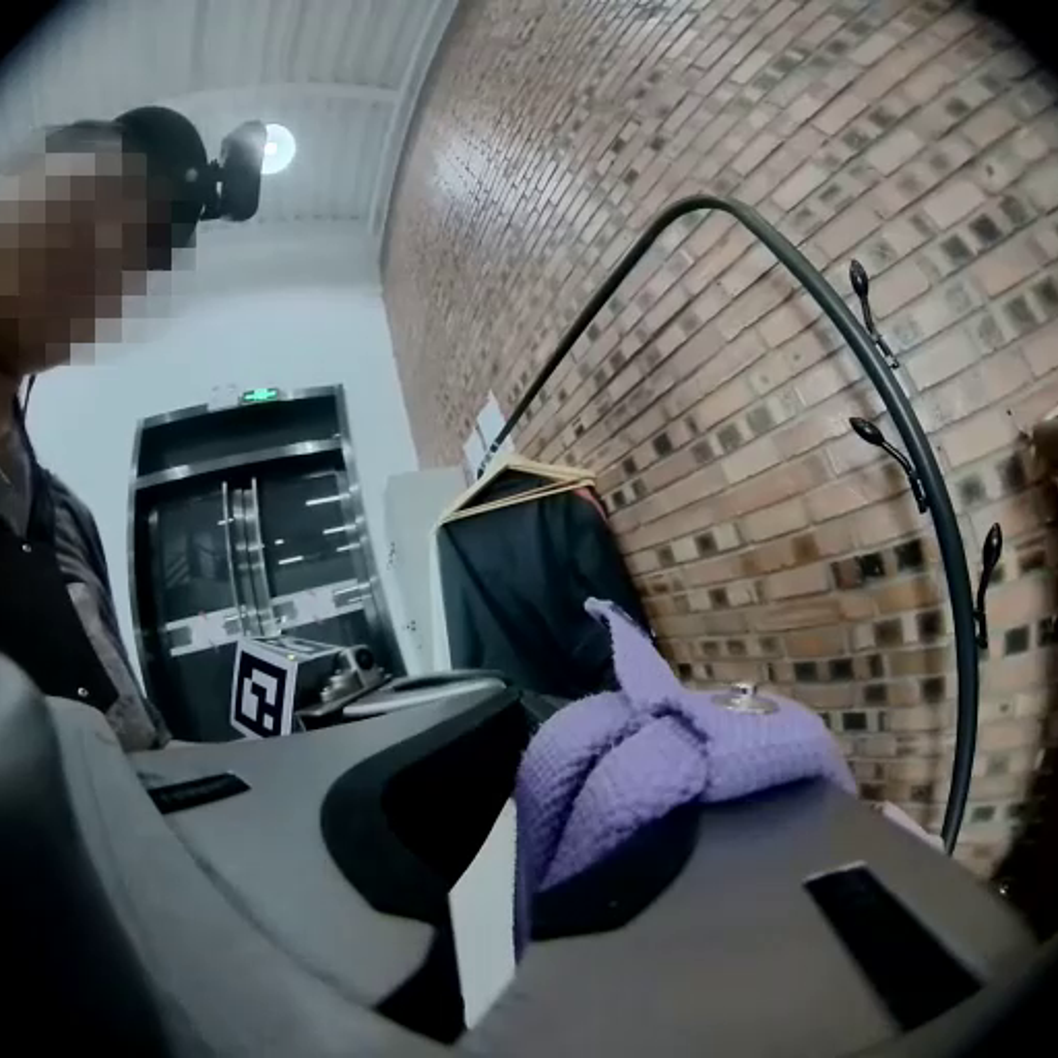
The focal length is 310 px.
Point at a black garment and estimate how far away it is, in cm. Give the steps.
Location: (521, 567)
Edges: (446, 626), (629, 580)
Apparent size = √((629 - 446)² + (626 - 580)²) = 189 px
Actual size ≈ 47.8 cm
Distance from the camera = focal length × actual size / apparent size = 310 × 47.8 / 189 = 78.4 cm
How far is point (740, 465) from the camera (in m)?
0.534
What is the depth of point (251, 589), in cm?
179.7
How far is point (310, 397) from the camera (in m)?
2.255
